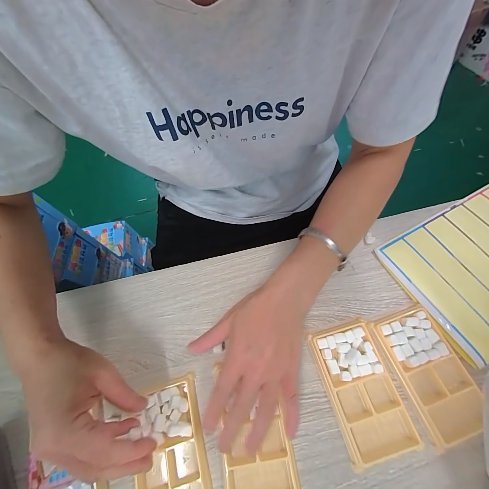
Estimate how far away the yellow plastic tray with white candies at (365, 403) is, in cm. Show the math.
Edge pixels: (339, 325), (387, 459)
Real span ≈ 16.3 cm
Apparent span = √((387 - 339)² + (459 - 325)²) = 142 px
Focal length ≈ 230 px
Depth = focal length × real span / apparent span = 230 × 16.3 / 142 = 26.4 cm
